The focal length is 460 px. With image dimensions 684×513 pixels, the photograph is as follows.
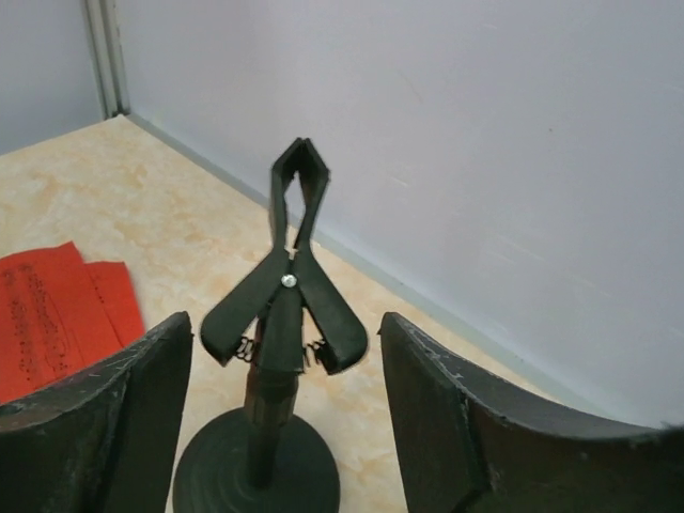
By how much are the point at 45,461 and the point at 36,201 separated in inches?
19.75

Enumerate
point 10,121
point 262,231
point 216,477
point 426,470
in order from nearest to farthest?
point 426,470 → point 216,477 → point 262,231 → point 10,121

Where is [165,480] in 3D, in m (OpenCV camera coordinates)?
(-0.044, 0.056, 0.111)

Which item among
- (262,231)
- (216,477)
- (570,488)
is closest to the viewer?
(570,488)

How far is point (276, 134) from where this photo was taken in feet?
1.648

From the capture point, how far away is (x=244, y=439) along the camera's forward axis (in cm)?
30.6

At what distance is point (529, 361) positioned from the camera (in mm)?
438

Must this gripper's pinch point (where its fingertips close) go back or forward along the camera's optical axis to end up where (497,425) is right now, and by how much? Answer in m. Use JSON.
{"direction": "back", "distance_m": 0.078}

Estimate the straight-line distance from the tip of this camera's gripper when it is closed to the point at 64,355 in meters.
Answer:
0.276

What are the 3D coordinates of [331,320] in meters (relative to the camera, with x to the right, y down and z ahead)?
(-0.003, 0.019, 0.139)

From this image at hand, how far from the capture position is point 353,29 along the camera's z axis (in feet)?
1.290

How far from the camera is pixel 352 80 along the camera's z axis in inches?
16.45

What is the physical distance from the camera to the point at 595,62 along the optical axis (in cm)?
30.9

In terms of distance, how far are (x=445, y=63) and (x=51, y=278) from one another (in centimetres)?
37.7

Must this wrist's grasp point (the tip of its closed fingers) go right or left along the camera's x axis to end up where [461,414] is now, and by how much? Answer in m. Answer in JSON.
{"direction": "right", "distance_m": 0.038}

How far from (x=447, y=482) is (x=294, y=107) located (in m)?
0.433

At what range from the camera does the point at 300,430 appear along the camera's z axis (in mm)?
320

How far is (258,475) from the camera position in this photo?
272 mm

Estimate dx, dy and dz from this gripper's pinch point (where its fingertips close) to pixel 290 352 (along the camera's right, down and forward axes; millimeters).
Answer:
(2, 7, -9)

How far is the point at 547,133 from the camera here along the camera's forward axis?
0.346 m

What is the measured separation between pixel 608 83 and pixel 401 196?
0.186 meters

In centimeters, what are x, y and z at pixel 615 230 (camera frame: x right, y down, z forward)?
(19.7, -1.9, 35.1)

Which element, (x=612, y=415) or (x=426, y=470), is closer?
(x=426, y=470)

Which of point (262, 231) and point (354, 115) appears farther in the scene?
point (262, 231)

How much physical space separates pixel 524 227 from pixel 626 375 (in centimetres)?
15.0

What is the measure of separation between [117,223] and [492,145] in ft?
1.192
